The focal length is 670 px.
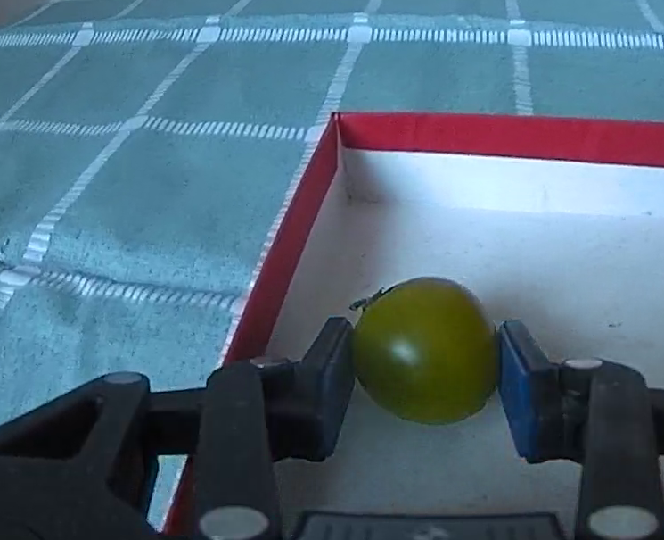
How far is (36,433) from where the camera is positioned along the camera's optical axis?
85 mm

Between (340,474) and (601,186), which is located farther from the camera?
(601,186)

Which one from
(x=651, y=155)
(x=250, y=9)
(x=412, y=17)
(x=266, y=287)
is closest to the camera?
(x=266, y=287)

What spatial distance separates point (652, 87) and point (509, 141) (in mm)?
138

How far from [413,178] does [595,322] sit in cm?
8.0

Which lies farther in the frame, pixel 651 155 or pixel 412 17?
pixel 412 17

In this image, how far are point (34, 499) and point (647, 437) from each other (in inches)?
2.91

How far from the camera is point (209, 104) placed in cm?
31.2

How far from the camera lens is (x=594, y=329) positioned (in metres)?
0.180

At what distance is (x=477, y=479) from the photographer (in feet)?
0.494

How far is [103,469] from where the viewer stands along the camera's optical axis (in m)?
0.075

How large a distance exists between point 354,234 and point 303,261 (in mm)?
37

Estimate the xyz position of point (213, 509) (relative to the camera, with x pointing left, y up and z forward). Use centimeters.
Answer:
(1.4, -2.7, 7.0)

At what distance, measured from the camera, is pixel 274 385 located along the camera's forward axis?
0.107m

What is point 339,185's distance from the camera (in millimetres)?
223

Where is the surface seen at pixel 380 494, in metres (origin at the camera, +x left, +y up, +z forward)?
(-0.010, -0.053, 0.151)

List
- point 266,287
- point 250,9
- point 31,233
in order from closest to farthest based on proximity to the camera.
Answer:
1. point 266,287
2. point 31,233
3. point 250,9

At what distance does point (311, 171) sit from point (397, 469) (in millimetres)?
92

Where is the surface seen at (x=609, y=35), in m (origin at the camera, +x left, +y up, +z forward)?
(-0.158, 0.133, 0.341)

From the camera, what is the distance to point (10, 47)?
40.5 centimetres

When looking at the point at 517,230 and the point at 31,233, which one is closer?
the point at 517,230

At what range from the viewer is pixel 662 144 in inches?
7.93

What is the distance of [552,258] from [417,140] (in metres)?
0.060
